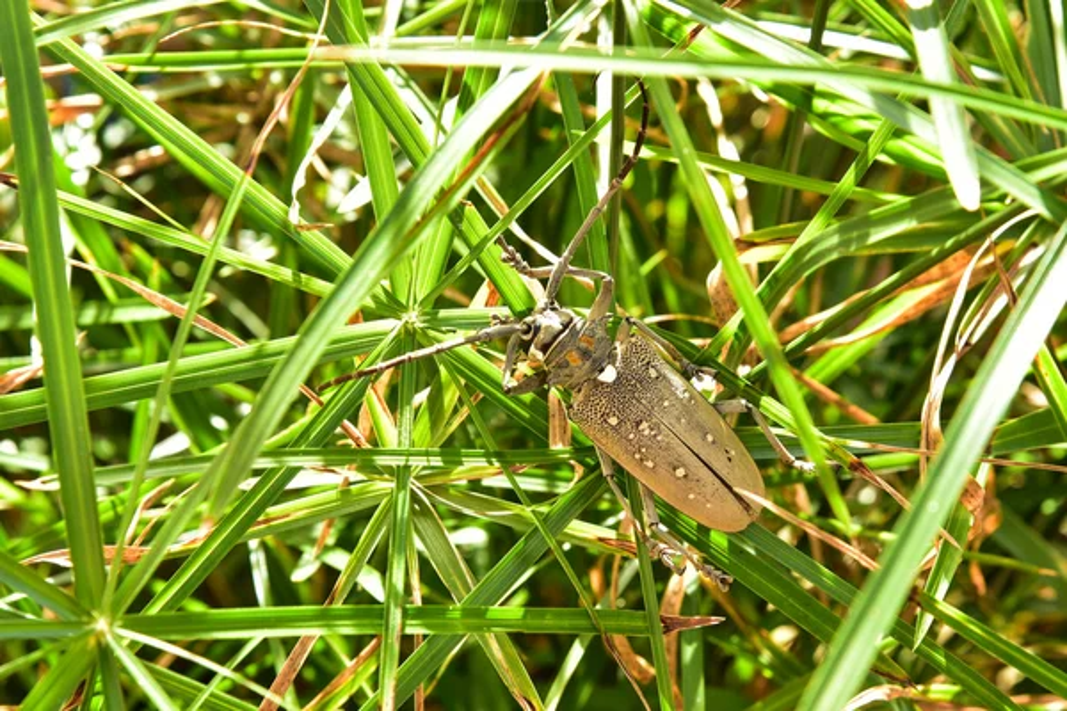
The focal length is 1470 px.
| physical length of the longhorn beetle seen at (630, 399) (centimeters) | 5.7 |
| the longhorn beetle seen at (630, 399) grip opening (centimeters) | 1.9 |
